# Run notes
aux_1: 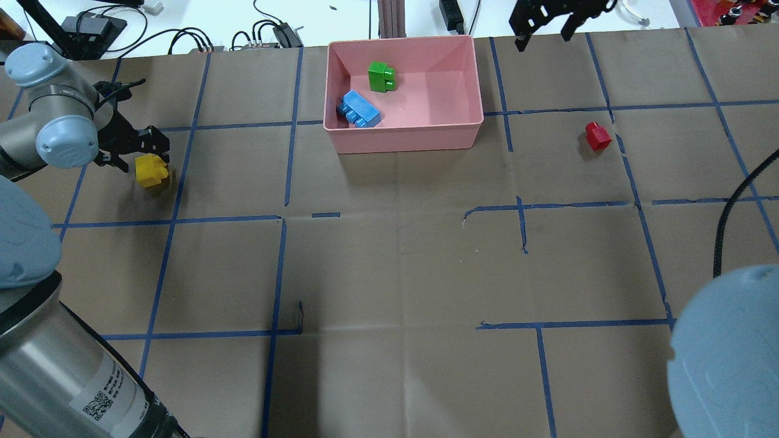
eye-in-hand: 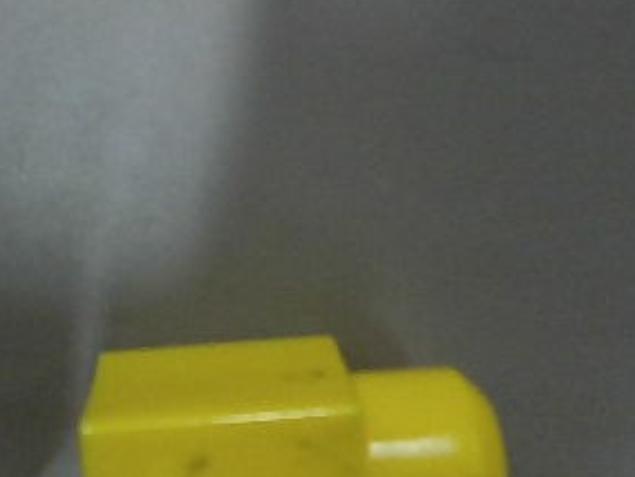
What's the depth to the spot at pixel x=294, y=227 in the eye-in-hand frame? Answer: 6.5 in
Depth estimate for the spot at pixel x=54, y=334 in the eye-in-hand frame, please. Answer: 6.5 in
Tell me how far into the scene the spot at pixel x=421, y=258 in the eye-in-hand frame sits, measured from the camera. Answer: 6.6 in
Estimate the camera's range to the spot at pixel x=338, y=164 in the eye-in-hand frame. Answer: 6.5 in
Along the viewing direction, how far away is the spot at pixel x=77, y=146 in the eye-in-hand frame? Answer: 6.3 in
